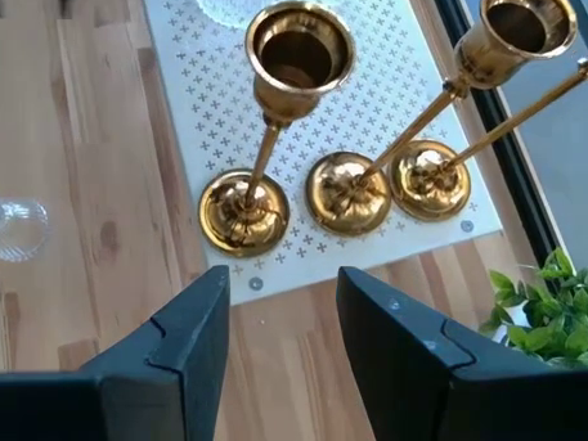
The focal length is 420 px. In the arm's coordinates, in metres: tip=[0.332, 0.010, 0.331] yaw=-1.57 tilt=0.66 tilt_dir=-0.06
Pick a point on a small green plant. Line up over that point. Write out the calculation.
Small green plant: pixel (582, 333)
Where the gripper would land: (244, 322)
Gap right in the picture ≈ 0.263 m
Gap up in the picture ≈ -0.011 m
Picture right, in the arm's axes = (cos(yaw), sin(yaw)) = (cos(-1.57), sin(-1.57)) = (0.001, -1.000)
Picture up, in the arm's axes = (-sin(yaw), cos(yaw)) = (1.000, 0.001)
Move = gap right × picture right + gap up × picture up = 0.263 × (0.001, -1.000) + (-0.011) × (1.000, 0.001) = (-0.011, -0.263) m
Goal = tip + move = (0.332, 0.010) + (-0.011, -0.263) = (0.321, -0.253) m
Length of the move = √((-0.011)² + (-0.263)²) = 0.263 m
Already lined up (within 0.02 m)? 0.263 ≥ 0.02, so no
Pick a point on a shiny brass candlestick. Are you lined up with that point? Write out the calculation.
Shiny brass candlestick: pixel (236, 211)
Where the gripper would land: (244, 322)
Gap right in the picture ≈ -0.013 m
Gap up in the picture ≈ 0.071 m
Picture right, in the arm's axes = (cos(yaw), sin(yaw)) = (cos(-1.57), sin(-1.57)) = (0.001, -1.000)
Picture up, in the arm's axes = (-sin(yaw), cos(yaw)) = (1.000, 0.001)
Move = gap right × picture right + gap up × picture up = -0.013 × (0.001, -1.000) + 0.071 × (1.000, 0.001) = (0.071, 0.013) m
Goal = tip + move = (0.332, 0.010) + (0.071, 0.013) = (0.403, 0.023) m
Length of the move = √(0.071² + 0.013²) = 0.072 m
Lined up (within 0.02 m)? 0.072 ≥ 0.02, so no
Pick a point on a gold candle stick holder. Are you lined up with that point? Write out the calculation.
Gold candle stick holder: pixel (427, 169)
Where the gripper would land: (244, 322)
Gap right in the picture ≈ 0.131 m
Gap up in the picture ≈ 0.107 m
Picture right, in the arm's axes = (cos(yaw), sin(yaw)) = (cos(-1.57), sin(-1.57)) = (0.001, -1.000)
Picture up, in the arm's axes = (-sin(yaw), cos(yaw)) = (1.000, 0.001)
Move = gap right × picture right + gap up × picture up = 0.131 × (0.001, -1.000) + 0.107 × (1.000, 0.001) = (0.107, -0.131) m
Goal = tip + move = (0.332, 0.010) + (0.107, -0.131) = (0.439, -0.121) m
Length of the move = √(0.107² + (-0.131)²) = 0.169 m
Lined up (within 0.02 m)? 0.169 ≥ 0.02, so no
